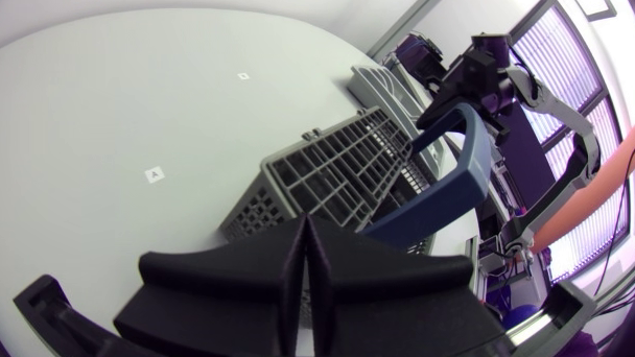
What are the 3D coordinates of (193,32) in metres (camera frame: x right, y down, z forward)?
(-0.231, -0.269, 0.337)

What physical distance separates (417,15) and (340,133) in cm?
92.4

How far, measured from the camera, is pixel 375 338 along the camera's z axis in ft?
0.105

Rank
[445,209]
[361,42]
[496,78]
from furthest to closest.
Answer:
1. [361,42]
2. [496,78]
3. [445,209]

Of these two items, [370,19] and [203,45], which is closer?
[203,45]

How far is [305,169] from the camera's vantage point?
0.161 m

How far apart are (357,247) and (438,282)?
27mm

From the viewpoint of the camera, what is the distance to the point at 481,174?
8.3 cm

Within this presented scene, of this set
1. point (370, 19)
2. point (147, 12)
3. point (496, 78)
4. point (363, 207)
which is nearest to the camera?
point (363, 207)

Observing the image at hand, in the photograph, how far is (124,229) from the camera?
15.6 centimetres

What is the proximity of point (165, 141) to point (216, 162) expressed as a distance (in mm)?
65

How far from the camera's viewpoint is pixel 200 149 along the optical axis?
0.246 meters

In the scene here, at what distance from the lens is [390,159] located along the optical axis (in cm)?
23.1

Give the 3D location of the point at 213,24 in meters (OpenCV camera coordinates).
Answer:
(-0.217, -0.321, 0.385)

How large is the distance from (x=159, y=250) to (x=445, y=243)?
53.5 centimetres

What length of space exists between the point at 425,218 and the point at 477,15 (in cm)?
227.9

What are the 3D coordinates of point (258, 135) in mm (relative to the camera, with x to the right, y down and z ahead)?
(-80, -58, 311)

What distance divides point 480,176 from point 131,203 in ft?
0.847

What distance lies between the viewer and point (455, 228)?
1.809ft

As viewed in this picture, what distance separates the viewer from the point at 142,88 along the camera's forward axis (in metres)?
0.227

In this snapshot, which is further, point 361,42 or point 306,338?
point 361,42

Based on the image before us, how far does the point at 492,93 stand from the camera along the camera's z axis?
9.81 inches

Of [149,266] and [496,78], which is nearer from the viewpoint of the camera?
[149,266]
